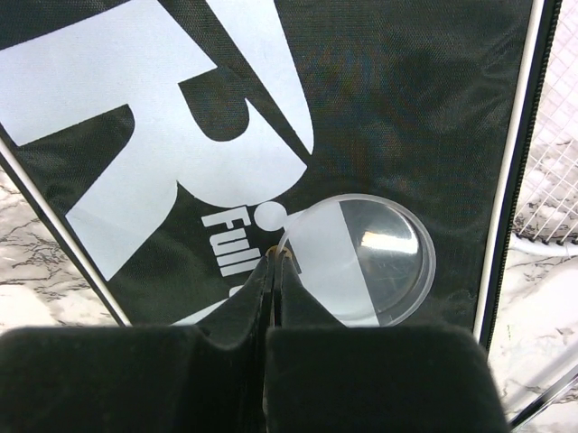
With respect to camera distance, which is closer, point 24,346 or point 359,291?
point 24,346

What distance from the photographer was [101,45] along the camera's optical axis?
0.378 ft

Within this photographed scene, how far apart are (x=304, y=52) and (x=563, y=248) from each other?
0.544 ft

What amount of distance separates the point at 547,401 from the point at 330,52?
275mm

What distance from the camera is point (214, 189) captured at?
13.8cm

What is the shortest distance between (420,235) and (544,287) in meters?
0.12

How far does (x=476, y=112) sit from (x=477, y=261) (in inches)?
2.48

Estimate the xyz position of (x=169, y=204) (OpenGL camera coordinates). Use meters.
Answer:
(-0.048, 0.005, -0.138)

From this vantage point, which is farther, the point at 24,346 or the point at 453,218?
the point at 453,218

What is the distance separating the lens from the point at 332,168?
0.451 ft

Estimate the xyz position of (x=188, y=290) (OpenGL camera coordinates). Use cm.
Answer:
(-4.5, -3.1, -15.3)

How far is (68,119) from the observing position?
0.12m

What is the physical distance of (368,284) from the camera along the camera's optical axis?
0.16m

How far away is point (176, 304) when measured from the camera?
15.5 centimetres

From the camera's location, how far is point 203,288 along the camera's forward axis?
0.15 meters

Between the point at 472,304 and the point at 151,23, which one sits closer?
the point at 151,23

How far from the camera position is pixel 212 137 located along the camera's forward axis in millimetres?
130
